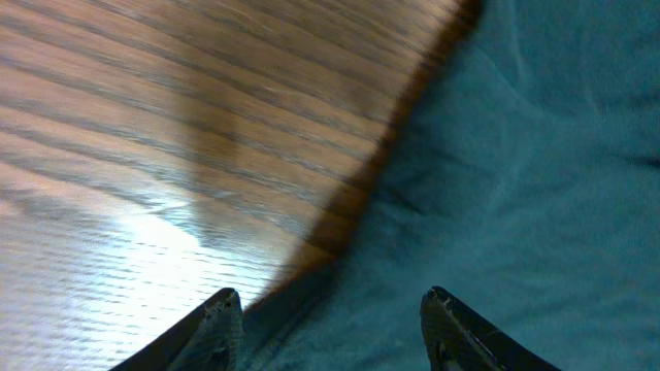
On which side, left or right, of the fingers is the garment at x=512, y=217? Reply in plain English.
Relative to my fingers, the garment at x=512, y=217 is on my right.

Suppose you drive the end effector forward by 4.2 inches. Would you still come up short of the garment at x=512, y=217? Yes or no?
no

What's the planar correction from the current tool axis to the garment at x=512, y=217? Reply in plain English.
To center the garment at x=512, y=217 on the tool axis, the gripper moves 3.8 inches right and 0.8 inches down.

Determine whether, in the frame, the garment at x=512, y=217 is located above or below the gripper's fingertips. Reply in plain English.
In the frame, the garment at x=512, y=217 is above the gripper's fingertips.

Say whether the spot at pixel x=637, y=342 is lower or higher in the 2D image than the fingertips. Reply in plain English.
In the 2D image, the spot at pixel x=637, y=342 appears lower than the fingertips.

